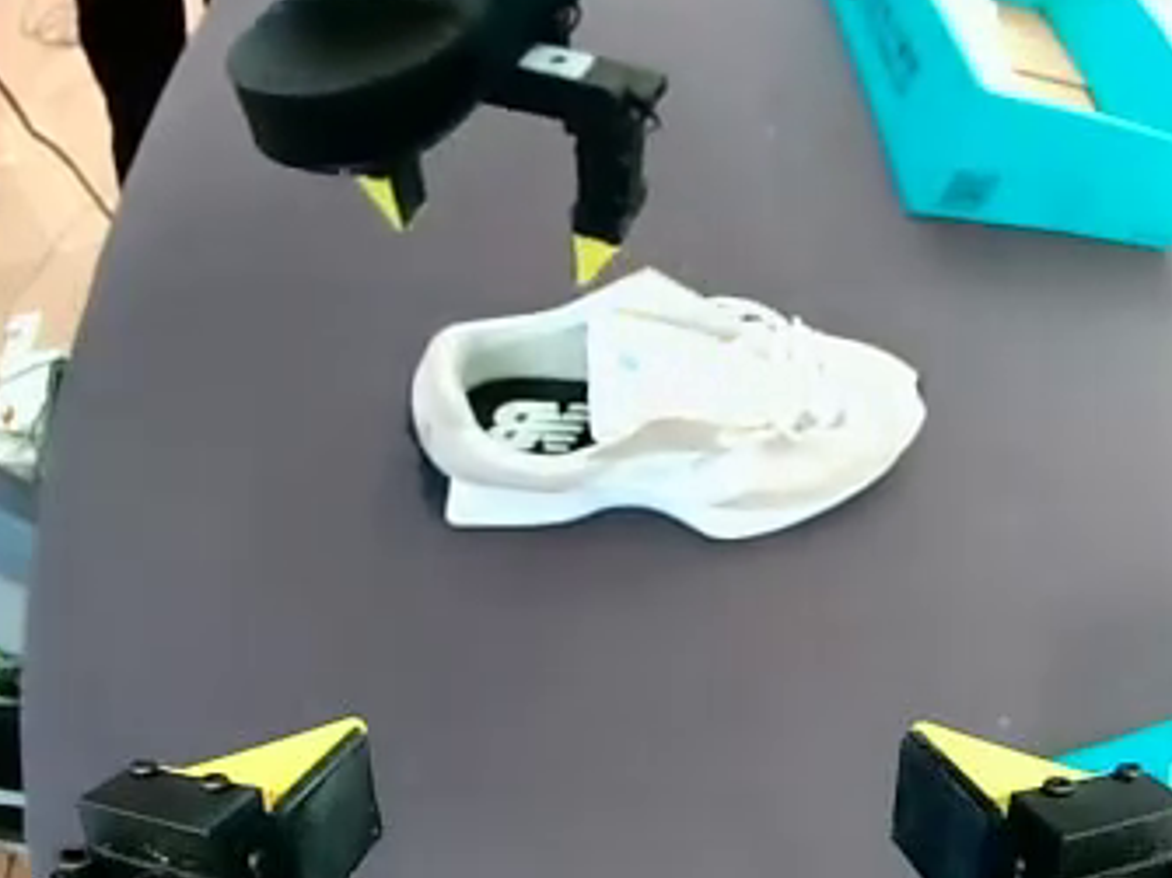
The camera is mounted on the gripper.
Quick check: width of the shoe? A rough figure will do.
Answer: 13 centimeters
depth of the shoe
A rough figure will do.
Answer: 35 centimeters
